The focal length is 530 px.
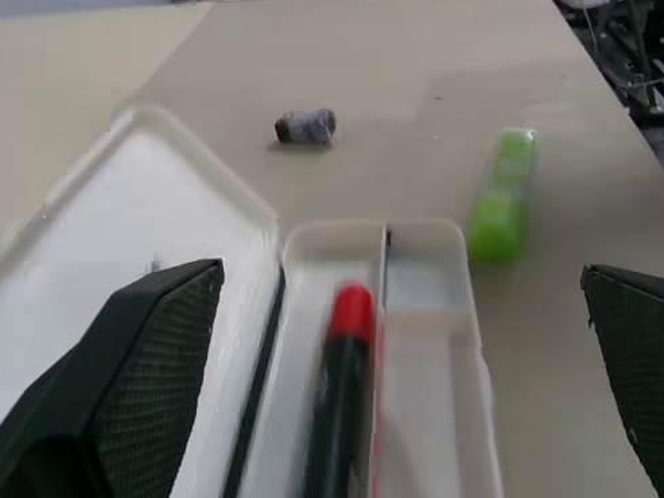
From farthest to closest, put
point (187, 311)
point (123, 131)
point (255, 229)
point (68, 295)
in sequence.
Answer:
point (255, 229) → point (123, 131) → point (68, 295) → point (187, 311)

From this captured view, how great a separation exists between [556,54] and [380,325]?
1.040ft

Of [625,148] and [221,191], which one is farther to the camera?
[625,148]

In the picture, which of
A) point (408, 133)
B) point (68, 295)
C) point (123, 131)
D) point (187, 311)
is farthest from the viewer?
point (408, 133)

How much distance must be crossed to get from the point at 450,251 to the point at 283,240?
0.278ft

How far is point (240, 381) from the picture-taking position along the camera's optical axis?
0.195 meters

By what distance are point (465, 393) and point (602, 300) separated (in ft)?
0.340

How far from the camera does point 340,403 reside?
0.177 m

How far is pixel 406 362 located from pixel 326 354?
0.032 meters

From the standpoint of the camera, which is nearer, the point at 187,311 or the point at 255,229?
the point at 187,311

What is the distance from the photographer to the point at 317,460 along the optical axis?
162mm

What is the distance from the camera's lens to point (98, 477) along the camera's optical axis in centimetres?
6.1

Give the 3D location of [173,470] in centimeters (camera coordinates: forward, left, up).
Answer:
(7.8, 2.3, -3.2)

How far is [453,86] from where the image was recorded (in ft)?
1.269

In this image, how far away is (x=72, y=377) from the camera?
0.064 m

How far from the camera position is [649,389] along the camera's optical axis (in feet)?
0.252

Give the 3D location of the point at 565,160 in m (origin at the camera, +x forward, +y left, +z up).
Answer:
(0.297, -0.134, 0.051)

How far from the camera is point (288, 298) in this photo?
23.7 cm

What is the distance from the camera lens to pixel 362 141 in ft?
1.119

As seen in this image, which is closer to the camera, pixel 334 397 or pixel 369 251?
pixel 334 397

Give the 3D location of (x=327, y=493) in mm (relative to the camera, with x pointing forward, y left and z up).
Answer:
(154, 1, -70)

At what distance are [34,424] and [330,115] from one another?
307 mm

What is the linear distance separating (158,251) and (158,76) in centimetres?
33.8
